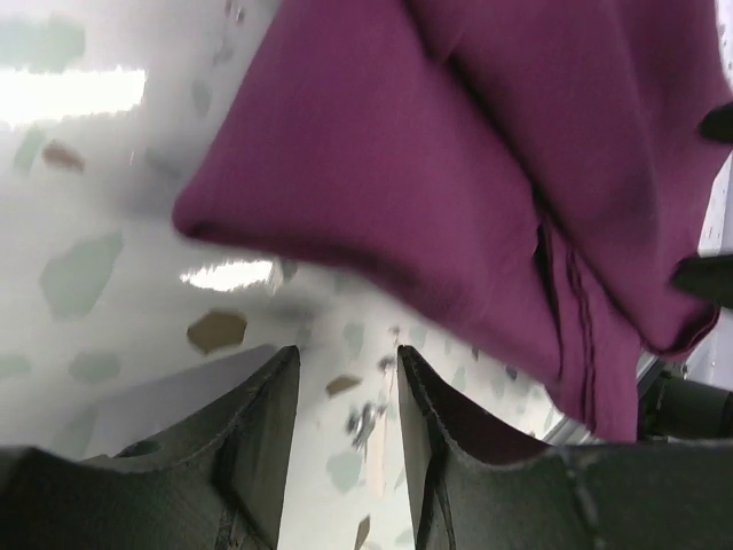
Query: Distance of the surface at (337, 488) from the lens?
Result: The depth is 18.4 cm.
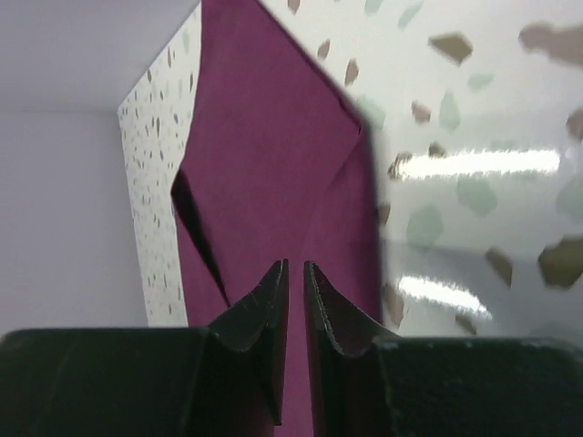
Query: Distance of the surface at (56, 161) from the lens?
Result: The depth is 70.3 cm.
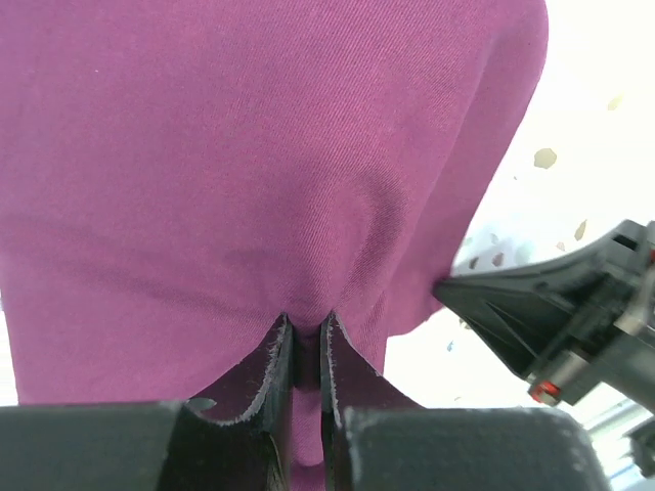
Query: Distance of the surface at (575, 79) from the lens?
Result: The depth is 26.0 cm.
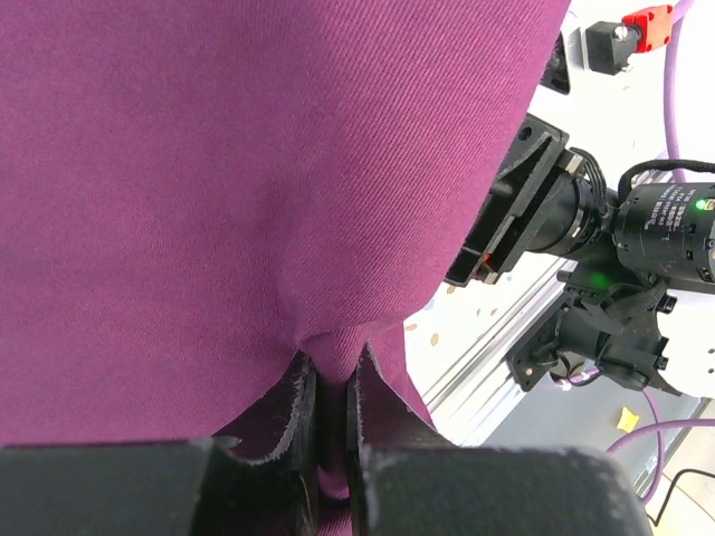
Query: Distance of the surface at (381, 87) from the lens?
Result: The depth is 9.7 cm.
